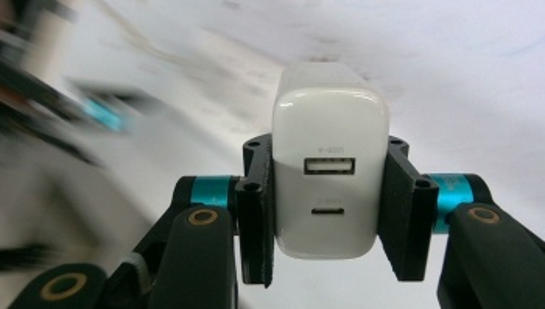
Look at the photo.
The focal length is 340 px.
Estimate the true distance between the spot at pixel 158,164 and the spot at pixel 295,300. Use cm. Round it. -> around 23 centimeters
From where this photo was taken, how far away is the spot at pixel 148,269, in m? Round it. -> around 0.07 meters
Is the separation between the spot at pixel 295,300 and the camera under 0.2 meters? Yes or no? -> no
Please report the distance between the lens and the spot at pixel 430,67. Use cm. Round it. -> around 27 centimeters
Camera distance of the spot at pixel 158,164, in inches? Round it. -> around 16 inches
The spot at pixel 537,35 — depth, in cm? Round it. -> around 23 centimeters
